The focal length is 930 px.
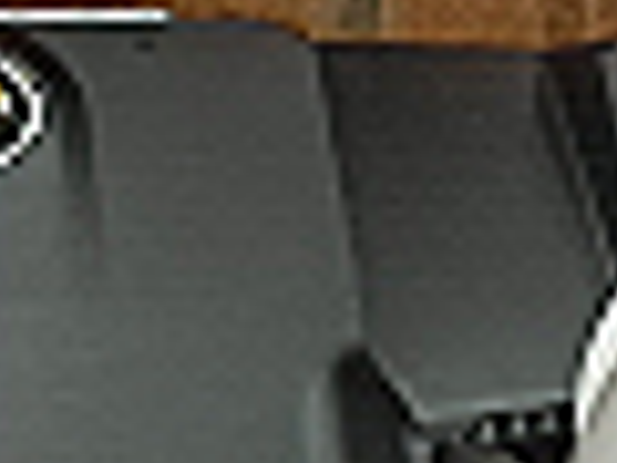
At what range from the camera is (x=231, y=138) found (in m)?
0.480

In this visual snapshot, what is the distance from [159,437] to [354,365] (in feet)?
0.321

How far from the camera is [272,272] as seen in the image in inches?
18.18

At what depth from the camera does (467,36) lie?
87.6 cm

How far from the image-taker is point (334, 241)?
0.475 meters

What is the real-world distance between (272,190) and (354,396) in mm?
113

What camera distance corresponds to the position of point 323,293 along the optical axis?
464mm

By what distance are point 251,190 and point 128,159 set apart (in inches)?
2.37

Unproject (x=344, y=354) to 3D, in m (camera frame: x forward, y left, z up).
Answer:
(0.454, -0.018, -0.061)

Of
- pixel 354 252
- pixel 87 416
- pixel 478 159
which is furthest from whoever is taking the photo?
pixel 478 159

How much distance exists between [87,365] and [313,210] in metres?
0.133

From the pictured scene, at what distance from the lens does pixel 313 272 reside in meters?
0.467

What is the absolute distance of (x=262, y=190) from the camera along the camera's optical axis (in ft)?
1.559

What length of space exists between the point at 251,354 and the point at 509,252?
0.594 ft

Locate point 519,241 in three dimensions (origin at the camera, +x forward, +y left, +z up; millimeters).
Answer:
(548, -126, -6)

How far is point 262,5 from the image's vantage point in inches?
31.91

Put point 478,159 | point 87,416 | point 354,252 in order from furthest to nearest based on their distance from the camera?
point 478,159, point 354,252, point 87,416

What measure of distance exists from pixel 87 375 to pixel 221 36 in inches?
7.37

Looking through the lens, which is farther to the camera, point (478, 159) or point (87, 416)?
point (478, 159)

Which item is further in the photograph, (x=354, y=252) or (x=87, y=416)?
(x=354, y=252)

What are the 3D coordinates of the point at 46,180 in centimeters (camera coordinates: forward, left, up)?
(44.7, 11.9, 2.3)

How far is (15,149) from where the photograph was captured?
17.43 inches
